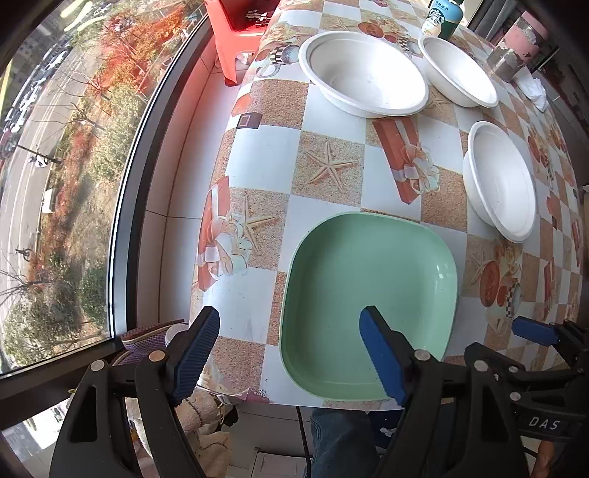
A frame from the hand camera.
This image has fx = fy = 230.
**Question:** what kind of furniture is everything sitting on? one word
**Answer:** Table

**Question:** What is the depth value of the table @ x=331, y=121? No need to be exact.
**Answer:** 8 inches

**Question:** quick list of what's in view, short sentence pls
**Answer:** A green tray, three white bowls, a couple of bottles or cups, a red plastic seat, a window and black gripper jaws with blue pads.

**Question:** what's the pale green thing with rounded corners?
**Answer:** It's a shallow, empty tray.

